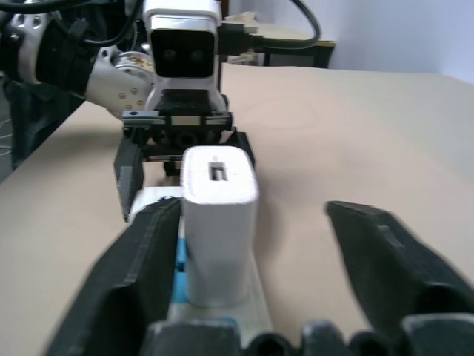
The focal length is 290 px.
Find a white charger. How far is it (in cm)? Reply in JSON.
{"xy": [219, 185], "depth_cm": 9.7}
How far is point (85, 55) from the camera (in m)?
0.25
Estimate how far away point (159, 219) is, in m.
0.09
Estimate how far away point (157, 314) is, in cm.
7.0
